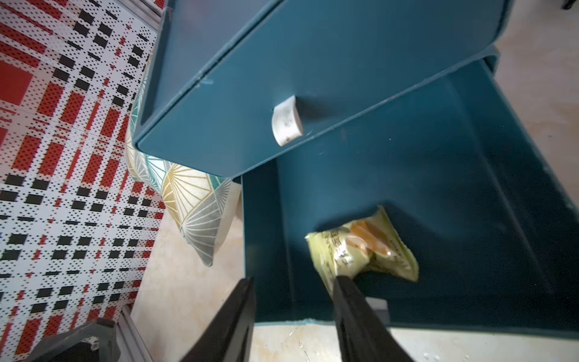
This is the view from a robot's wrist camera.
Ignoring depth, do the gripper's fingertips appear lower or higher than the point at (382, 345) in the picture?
higher
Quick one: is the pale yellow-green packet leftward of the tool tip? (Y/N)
N
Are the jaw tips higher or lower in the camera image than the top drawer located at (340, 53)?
lower
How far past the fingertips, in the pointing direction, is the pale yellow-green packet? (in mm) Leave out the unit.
50
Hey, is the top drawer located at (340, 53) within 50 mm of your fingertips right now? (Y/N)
N
